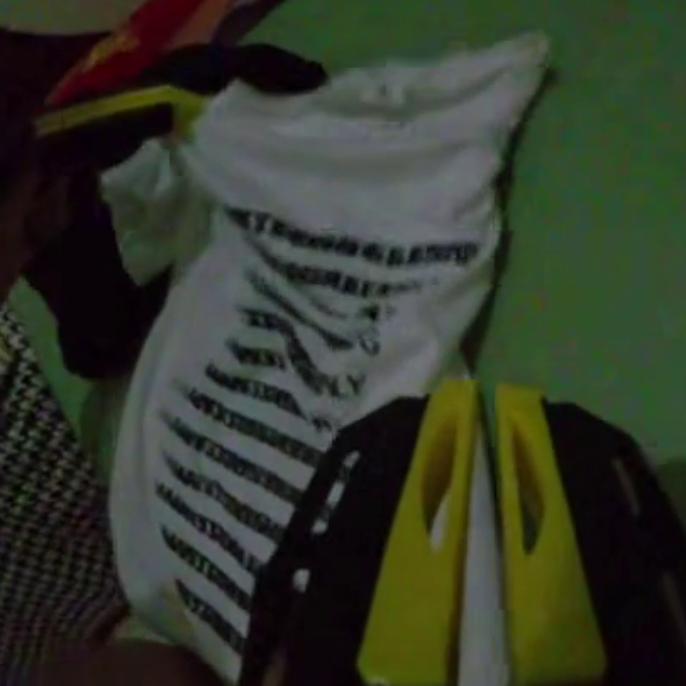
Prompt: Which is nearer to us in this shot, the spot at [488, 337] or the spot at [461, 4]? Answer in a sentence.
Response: The spot at [488, 337] is in front.

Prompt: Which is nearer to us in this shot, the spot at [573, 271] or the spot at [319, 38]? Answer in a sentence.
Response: The spot at [573, 271] is in front.

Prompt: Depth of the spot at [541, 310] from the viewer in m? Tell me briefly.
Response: Maybe 0.332 metres.

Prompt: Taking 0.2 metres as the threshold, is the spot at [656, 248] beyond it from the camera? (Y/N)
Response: Y.

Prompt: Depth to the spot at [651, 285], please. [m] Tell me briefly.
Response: Around 0.291 metres.

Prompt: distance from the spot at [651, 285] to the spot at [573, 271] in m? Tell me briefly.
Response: Roughly 0.060 metres.

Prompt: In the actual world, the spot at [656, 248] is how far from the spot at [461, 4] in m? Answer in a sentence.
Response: I get 0.494 metres.

